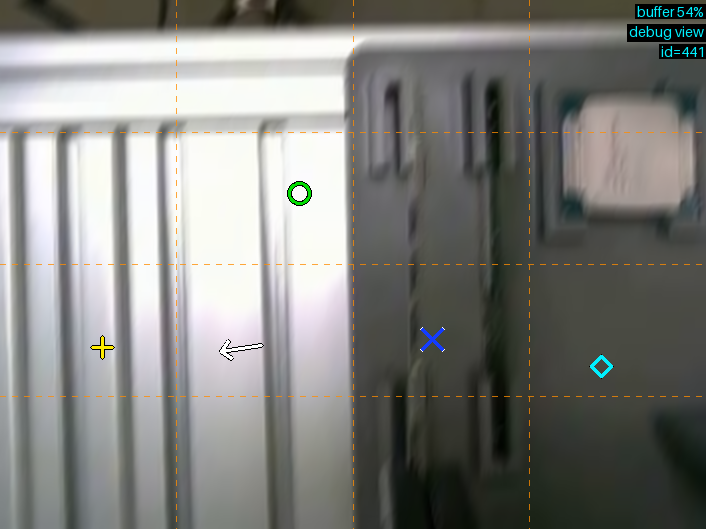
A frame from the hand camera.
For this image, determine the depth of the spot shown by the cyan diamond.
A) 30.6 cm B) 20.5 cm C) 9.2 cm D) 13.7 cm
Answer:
A
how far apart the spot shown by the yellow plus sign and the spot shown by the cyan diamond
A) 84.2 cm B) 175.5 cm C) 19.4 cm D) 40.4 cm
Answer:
C
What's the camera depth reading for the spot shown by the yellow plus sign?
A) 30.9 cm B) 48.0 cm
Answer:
A
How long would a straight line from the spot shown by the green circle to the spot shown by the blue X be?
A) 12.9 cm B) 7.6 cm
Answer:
B
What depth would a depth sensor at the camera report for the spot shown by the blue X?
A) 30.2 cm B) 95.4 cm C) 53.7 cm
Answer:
A
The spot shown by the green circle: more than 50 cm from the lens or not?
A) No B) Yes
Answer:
A
